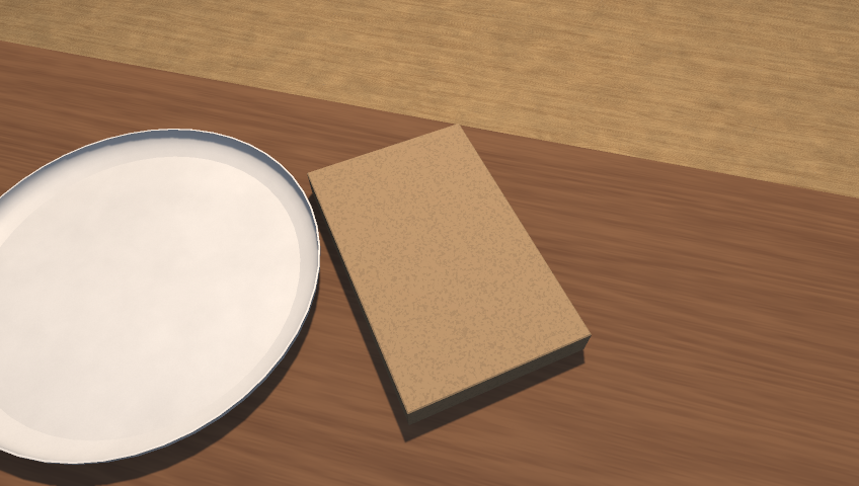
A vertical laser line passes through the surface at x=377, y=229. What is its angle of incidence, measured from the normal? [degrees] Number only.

0

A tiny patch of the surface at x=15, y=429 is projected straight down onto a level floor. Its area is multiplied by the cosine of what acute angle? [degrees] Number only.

22

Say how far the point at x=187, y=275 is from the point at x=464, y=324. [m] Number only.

0.20

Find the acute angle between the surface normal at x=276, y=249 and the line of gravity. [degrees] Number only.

0

